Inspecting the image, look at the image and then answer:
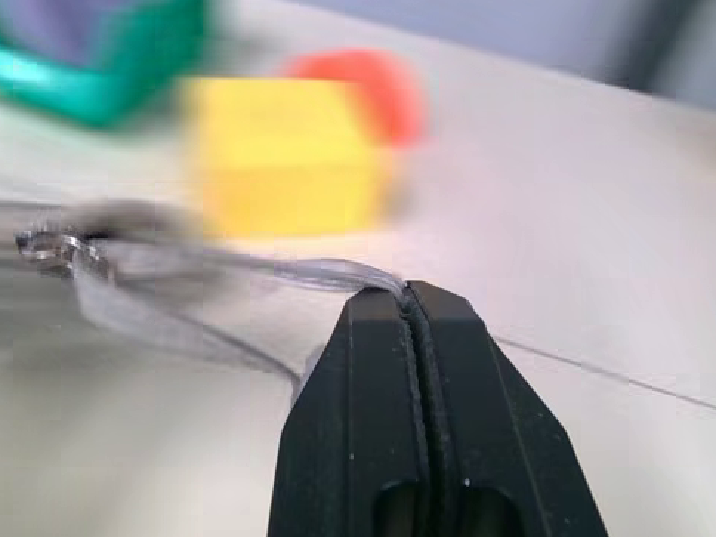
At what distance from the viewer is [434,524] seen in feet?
0.20

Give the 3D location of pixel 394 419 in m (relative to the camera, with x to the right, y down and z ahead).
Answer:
(0.004, 0.016, 0.064)

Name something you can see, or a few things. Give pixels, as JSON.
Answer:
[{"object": "metal slider ring", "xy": [49, 249]}, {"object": "thin translucent pull cord", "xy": [265, 267]}]

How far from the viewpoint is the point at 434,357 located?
0.07 m

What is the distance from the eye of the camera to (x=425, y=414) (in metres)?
0.07

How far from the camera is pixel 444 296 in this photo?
8.9cm

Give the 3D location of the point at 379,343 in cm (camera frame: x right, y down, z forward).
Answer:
(0.3, 1.0, 7.4)

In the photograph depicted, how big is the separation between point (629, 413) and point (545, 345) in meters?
0.04

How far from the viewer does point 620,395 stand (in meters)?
0.25

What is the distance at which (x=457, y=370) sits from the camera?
71mm

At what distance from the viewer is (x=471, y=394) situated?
2.66 inches

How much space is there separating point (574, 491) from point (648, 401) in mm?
212

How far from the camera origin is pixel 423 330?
0.254 feet
